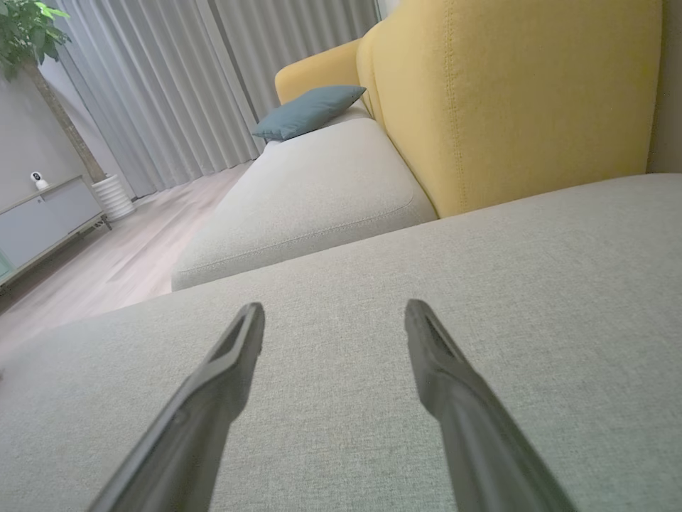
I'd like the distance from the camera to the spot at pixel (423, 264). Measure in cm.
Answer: 36.3
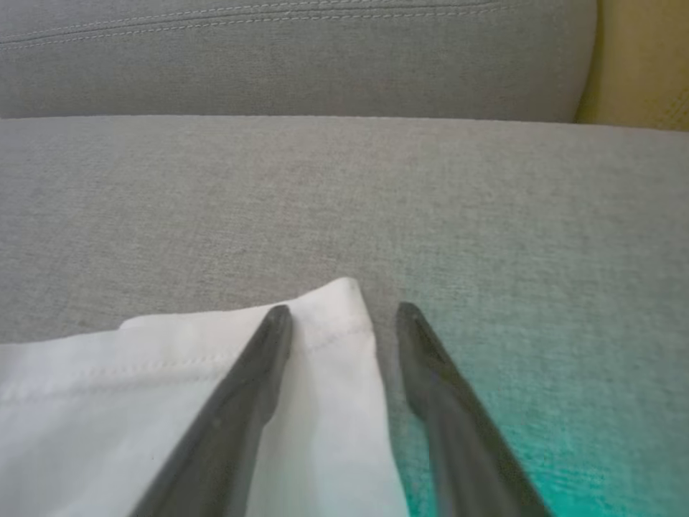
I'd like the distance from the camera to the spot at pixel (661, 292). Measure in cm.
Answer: 8.9
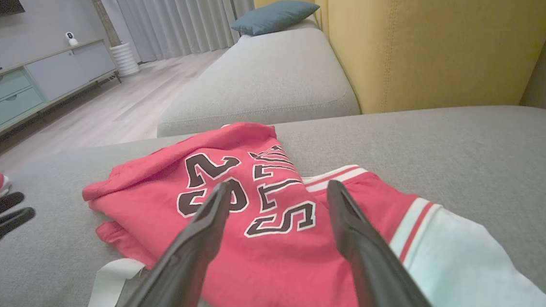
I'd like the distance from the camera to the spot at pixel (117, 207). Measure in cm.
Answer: 24.8
